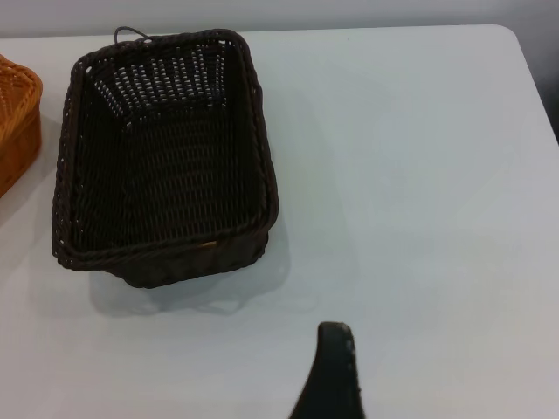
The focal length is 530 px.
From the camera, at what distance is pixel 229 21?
2.428ft

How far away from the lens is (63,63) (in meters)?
0.693

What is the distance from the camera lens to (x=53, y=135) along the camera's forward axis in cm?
62.5

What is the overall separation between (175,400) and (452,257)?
28.9 centimetres

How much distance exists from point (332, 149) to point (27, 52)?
1.405ft

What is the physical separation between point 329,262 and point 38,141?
1.165ft

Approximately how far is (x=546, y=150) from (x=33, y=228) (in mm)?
554

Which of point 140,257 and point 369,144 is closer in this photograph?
point 140,257

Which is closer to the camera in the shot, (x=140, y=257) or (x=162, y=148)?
(x=140, y=257)

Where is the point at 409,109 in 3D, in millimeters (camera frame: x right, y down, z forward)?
(158, -123, 627)

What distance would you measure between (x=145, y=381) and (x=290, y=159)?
0.907 feet

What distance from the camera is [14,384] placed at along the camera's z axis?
0.474 m

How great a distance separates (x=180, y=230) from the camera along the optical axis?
21.32 inches

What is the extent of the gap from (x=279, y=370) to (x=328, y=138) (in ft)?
0.889

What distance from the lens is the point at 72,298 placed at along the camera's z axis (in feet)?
1.680

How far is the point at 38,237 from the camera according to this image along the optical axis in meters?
0.549

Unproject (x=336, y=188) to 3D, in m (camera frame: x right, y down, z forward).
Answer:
(0.067, -0.027, 0.570)

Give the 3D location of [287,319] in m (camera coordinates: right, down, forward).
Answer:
(0.012, 0.098, 0.493)

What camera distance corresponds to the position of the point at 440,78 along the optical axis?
2.139 feet

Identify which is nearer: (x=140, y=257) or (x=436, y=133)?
(x=140, y=257)

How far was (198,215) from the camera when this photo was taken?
55.0 cm
